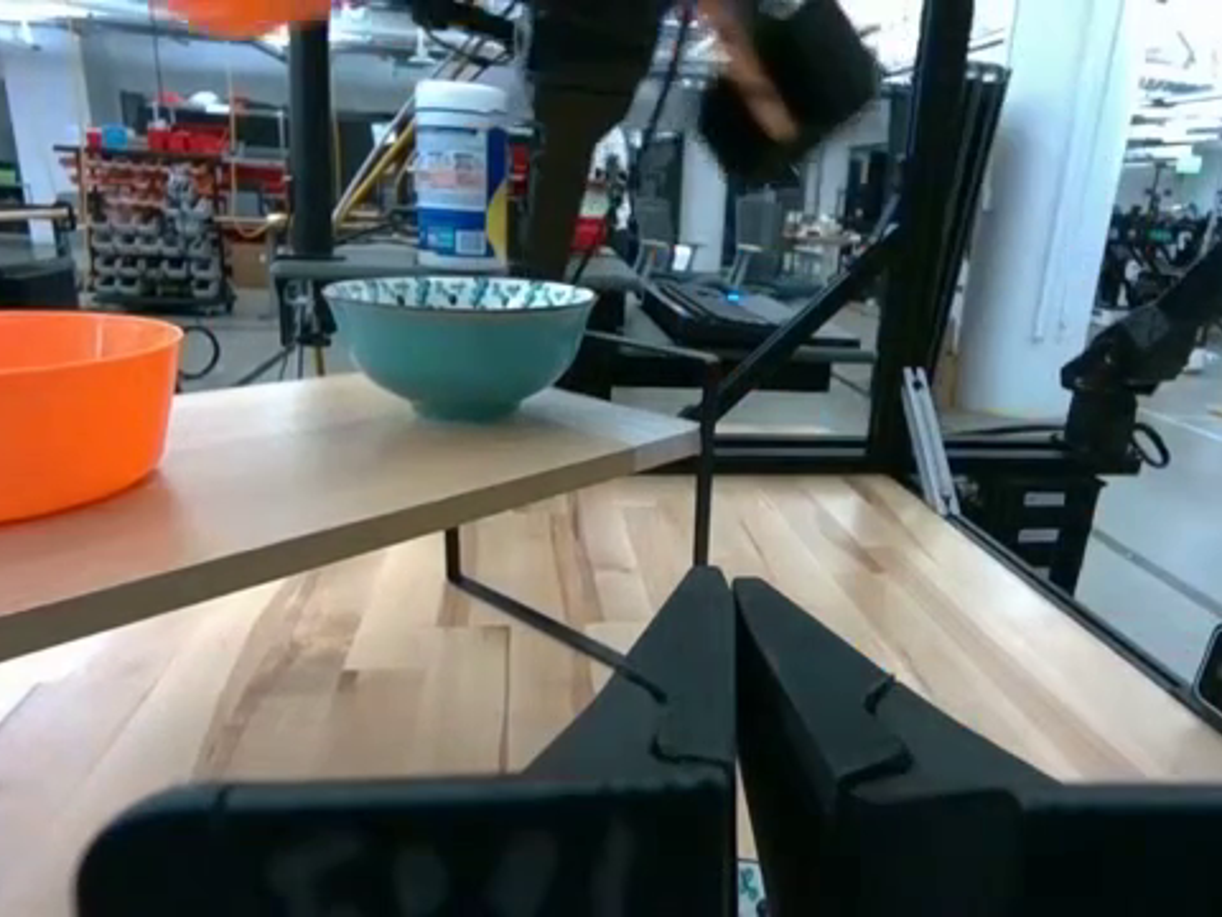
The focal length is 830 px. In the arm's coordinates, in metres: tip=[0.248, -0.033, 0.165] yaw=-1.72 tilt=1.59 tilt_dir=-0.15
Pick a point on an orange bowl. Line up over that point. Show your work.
Orange bowl: at (3, 403)
Where the gripper would land: below the picture
Gap right in the picture: about -0.202 m
Gap up in the picture: about 0.133 m
Picture right, in the arm's axes = (cos(yaw), sin(yaw)) = (cos(-1.72), sin(-1.72)) = (-0.149, -0.989)
Picture up, in the arm's axes = (-sin(yaw), cos(yaw)) = (0.989, -0.149)
Move = gap right * picture right + gap up * picture up = -0.202 * (-0.149, -0.989) + 0.133 * (0.989, -0.149) = (0.162, 0.180) m
Target = tip + move = (0.248, -0.033) + (0.162, 0.180) = (0.410, 0.147) m
Length of the move = sqrt(0.162^2 + 0.180^2) = 0.242 m
Lined up already (within 0.02 m)? 0.242 >= 0.02, so no
